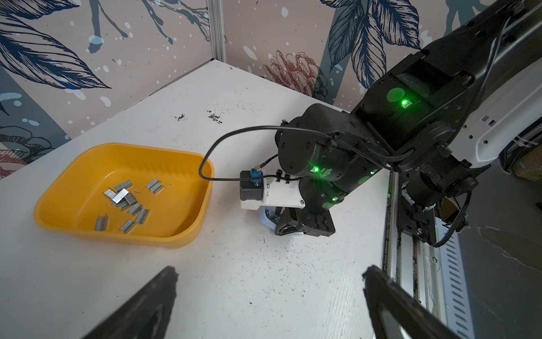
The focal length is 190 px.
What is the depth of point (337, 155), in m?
0.18
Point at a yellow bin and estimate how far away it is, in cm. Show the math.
Pixel: (72, 202)
Edges: (51, 185), (208, 203)
Span in pixels = √((208 − 51)² + (203 − 185)²) = 158 px
True span ≈ 24.8 cm
Depth = focal length × true span ÷ span in pixels = 190 × 24.8 ÷ 158 = 29.8 cm
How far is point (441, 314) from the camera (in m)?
0.31
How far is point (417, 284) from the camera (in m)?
0.34
